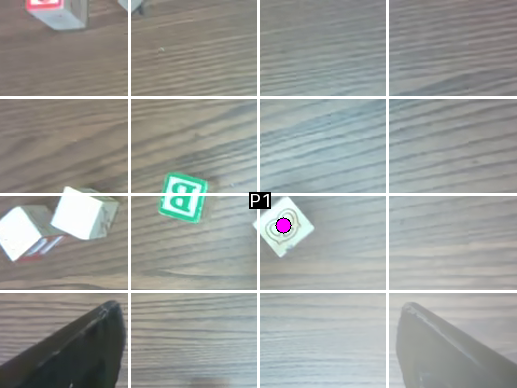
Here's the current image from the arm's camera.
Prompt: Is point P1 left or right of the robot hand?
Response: right

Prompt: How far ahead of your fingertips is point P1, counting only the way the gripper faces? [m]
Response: 0.126

